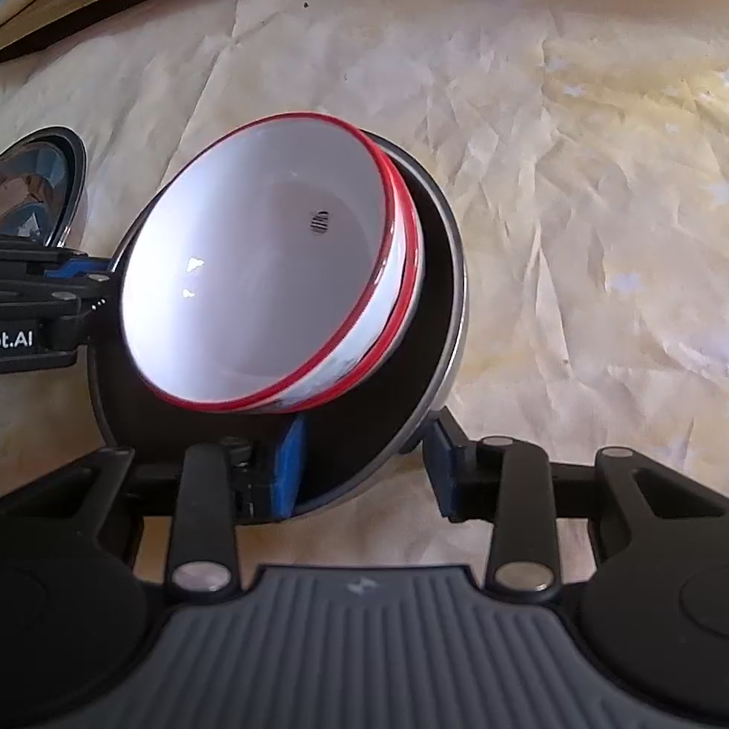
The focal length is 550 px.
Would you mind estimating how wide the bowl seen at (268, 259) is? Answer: 7.9 cm
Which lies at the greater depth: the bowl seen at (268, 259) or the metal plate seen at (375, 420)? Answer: The bowl
